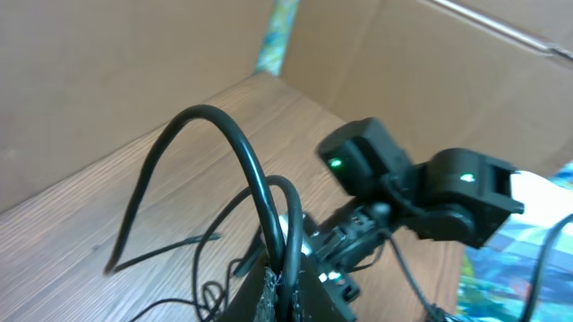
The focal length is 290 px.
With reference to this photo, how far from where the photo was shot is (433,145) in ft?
2.805

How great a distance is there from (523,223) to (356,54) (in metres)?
0.692

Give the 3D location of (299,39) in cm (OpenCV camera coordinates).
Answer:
(3.7, -37.5, 89.6)

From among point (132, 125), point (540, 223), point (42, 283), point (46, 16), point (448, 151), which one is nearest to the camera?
point (540, 223)

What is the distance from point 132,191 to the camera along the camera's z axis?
0.591 m

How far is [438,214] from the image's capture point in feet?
0.803

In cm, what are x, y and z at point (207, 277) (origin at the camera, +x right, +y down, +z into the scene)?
(-14.7, 21.3, 52.9)

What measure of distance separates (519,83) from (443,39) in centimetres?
20.1

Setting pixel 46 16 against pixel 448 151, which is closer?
pixel 448 151

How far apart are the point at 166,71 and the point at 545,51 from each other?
823mm

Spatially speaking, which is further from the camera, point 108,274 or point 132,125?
point 132,125

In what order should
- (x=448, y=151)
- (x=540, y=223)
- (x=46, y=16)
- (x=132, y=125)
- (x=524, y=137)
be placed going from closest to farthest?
(x=540, y=223), (x=448, y=151), (x=46, y=16), (x=132, y=125), (x=524, y=137)

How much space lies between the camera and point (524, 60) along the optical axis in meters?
0.646

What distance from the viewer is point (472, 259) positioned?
1.029 meters

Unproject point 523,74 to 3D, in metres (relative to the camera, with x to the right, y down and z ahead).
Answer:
(0.541, -0.199, 0.661)

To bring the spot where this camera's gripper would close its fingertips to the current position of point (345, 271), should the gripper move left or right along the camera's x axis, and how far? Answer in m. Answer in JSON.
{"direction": "right", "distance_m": 0.056}

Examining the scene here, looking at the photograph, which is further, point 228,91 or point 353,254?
point 228,91

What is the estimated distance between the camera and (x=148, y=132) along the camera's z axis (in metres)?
0.700

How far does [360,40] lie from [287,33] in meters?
0.233

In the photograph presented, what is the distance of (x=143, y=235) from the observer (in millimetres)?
542

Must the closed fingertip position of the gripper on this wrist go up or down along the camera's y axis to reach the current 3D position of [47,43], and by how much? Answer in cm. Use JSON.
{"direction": "up", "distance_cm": 20.3}

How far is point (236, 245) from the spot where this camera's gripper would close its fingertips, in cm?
51.8

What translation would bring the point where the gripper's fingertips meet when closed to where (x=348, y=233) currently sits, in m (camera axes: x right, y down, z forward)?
(0.060, 0.036, 0.187)

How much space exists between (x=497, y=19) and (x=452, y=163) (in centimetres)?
57.5

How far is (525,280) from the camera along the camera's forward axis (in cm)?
97.4

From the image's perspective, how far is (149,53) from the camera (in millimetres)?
570

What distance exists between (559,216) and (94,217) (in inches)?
25.81
